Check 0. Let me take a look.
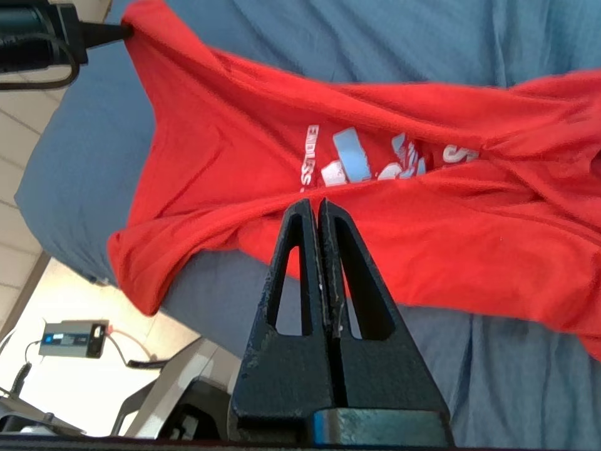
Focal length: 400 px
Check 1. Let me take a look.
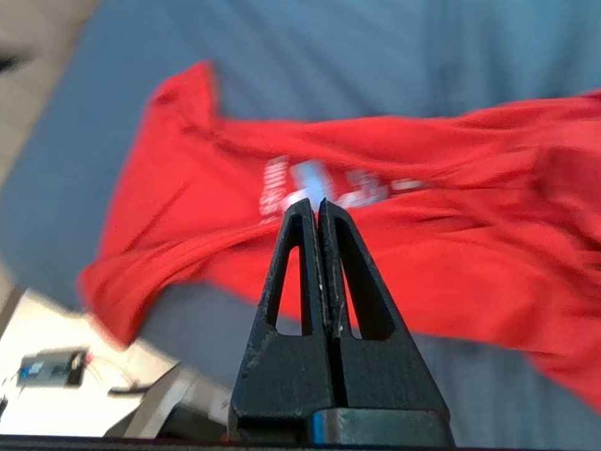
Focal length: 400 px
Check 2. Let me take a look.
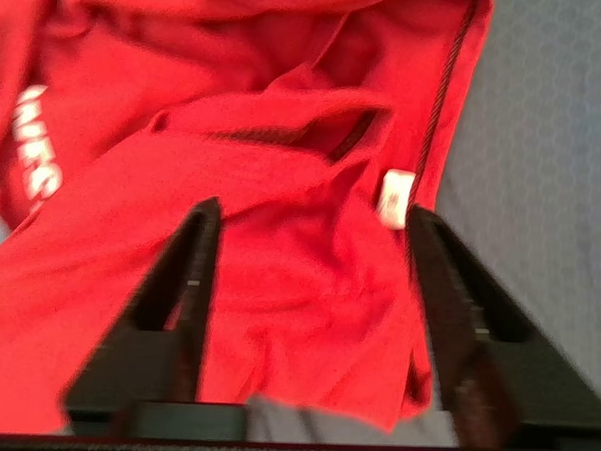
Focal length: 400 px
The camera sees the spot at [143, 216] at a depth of 0.187m.
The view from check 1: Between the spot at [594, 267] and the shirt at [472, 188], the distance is 0.095m.
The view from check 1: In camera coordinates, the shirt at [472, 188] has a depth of 0.315m.
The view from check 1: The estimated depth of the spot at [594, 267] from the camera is 0.288m.
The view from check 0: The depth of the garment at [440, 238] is 0.320m.
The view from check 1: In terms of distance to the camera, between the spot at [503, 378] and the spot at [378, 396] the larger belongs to the spot at [503, 378].
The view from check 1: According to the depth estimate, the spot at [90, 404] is 1.083m from the camera.
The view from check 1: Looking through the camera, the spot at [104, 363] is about 1.108m away.
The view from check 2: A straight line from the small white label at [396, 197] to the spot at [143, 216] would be 0.120m long.
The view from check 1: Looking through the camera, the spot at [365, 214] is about 0.337m away.
